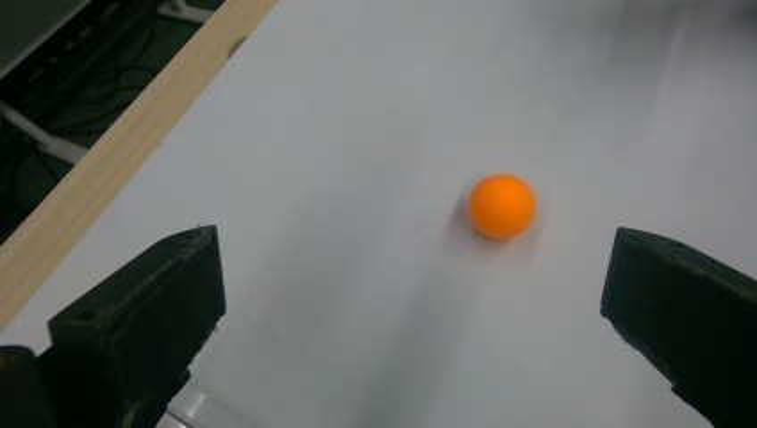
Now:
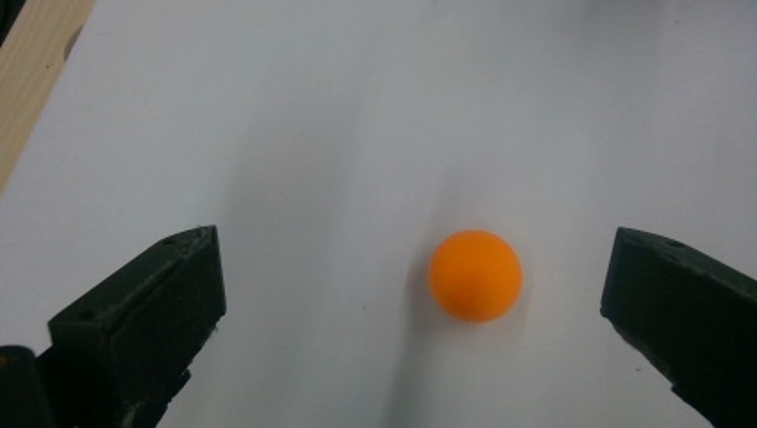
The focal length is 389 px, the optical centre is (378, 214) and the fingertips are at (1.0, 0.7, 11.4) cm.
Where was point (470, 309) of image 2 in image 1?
[495, 230]
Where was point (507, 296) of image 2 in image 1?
[524, 221]
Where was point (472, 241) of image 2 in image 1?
[501, 181]
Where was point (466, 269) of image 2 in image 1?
[496, 197]
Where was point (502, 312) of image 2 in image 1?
[519, 232]
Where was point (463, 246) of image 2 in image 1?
[494, 185]
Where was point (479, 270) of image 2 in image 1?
[504, 202]
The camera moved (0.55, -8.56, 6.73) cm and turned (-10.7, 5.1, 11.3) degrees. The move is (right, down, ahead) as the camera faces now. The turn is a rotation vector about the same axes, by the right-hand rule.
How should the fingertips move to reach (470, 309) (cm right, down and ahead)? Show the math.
Match in image 1: (495, 230)
Lens distortion: small
Corrected for the turn = (495, 230) rotated by (10.7, -5.1, -11.3) degrees = (453, 138)
Disparity in y = 138 − 309 = -171 px
Pixels from centre = 138 − 214 = -76 px
Depth = (focal length × move down − pixels from centre × move ahead) ÷ disparity = (389 × (-8.56) − (-76) × 6.73) ÷ (-171) = (-3329.84 − (-511.48)) ÷ (-171) = -2818.36 ÷ (-171) = 16.5 cm
Right of the camera = (x − centre x) × depth ÷ focal length = (470 − 378) × 16.5 ÷ 389 = 3.9 cm
Down from the camera = (y − centre y) × depth ÷ focal length = (309 − 214) × 16.5 ÷ 389 = 4.0 cm
Offset = (right, down, depth) − fingertips = (3.9, 4.0, 16.5) − (1.0, 0.7, 11.4) = (2.9, 3.3, 5.1) cm
If I closed now, would that point be between the fingertips? no
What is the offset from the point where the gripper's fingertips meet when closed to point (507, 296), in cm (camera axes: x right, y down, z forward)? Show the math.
Match in image 1: (524, 221)
Lens distortion: small
Corrected for the turn = (524, 221) rotated by (10.7, -5.1, -11.3) degrees = (480, 124)
Disparity in y = 124 − 296 = -172 px
Pixels from centre = 124 − 214 = -90 px
Depth = (focal length × move down − pixels from centre × move ahead) ÷ disparity = (389 × (-8.56) − (-90) × 6.73) ÷ (-172) = (-3329.84 − (-605.7)) ÷ (-172) = -2724.14 ÷ (-172) = 15.8 cm
Right of the camera = (x − centre x) × depth ÷ focal length = (507 − 378) × 15.8 ÷ 389 = 5.2 cm
Down from the camera = (y − centre y) × depth ÷ focal length = (296 − 214) × 15.8 ÷ 389 = 3.3 cm
Offset = (right, down, depth) − fingertips = (5.2, 3.3, 15.8) − (1.0, 0.7, 11.4) = (4.2, 2.6, 4.4) cm
If I closed now, would that point be between the fingertips? no
